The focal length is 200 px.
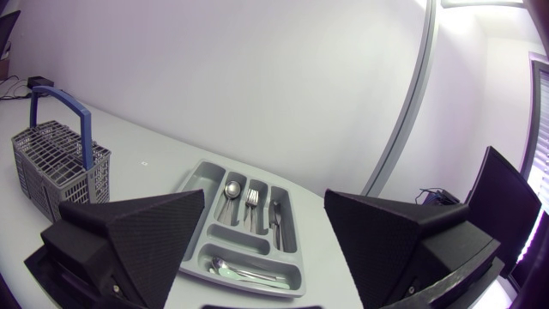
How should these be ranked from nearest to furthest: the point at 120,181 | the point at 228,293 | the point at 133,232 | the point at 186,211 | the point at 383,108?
the point at 133,232, the point at 186,211, the point at 228,293, the point at 120,181, the point at 383,108

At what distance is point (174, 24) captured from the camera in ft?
1.994

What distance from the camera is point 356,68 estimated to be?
2.419 feet

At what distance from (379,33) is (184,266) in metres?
1.060

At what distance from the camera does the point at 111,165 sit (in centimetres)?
40.3

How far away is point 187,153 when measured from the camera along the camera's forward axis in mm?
678

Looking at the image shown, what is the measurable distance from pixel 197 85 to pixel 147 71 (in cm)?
24.0

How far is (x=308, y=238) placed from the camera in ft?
1.568

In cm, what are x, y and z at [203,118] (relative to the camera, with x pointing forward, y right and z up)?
(74.5, -25.0, 10.2)

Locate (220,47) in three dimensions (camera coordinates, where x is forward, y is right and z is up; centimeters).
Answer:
(66.4, -17.8, 36.9)

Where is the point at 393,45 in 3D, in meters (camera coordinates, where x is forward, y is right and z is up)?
(0.712, 0.616, 0.485)

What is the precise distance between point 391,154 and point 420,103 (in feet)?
0.749

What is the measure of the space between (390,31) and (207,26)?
2.754ft

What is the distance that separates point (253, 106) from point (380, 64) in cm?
62.0

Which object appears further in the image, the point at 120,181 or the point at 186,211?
the point at 120,181

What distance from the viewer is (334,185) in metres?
0.906

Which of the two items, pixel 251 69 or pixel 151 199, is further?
pixel 251 69

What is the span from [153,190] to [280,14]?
74.3cm

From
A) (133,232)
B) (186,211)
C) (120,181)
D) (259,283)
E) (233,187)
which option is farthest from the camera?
(233,187)

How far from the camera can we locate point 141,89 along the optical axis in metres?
0.675

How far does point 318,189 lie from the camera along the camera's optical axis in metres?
0.902

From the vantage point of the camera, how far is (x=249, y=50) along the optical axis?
680mm

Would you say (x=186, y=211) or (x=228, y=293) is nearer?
(x=186, y=211)
